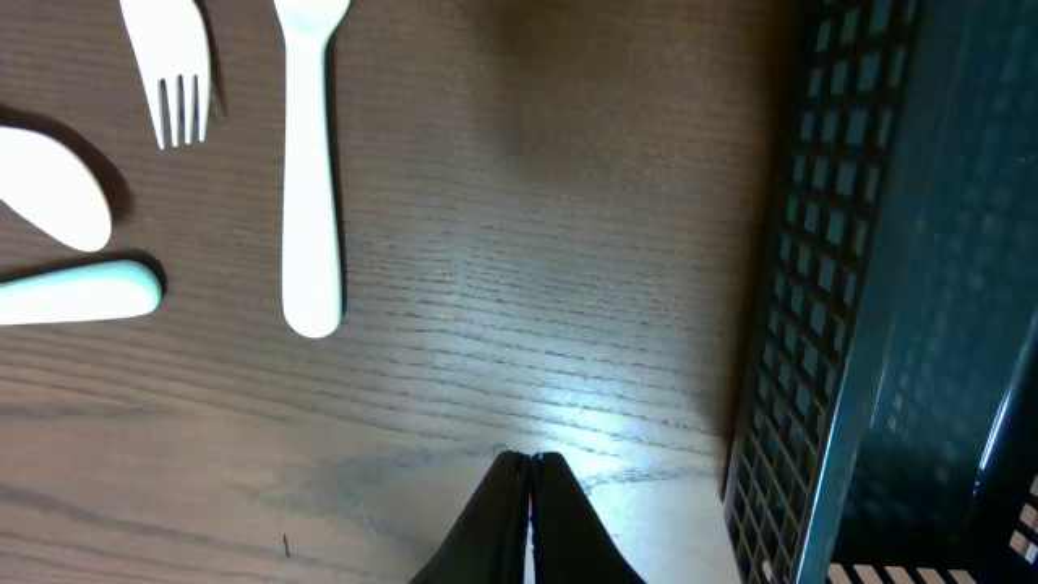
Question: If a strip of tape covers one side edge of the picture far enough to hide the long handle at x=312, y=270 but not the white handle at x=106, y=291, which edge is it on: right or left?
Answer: Right.

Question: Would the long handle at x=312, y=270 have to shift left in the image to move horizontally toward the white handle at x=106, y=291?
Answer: Yes.

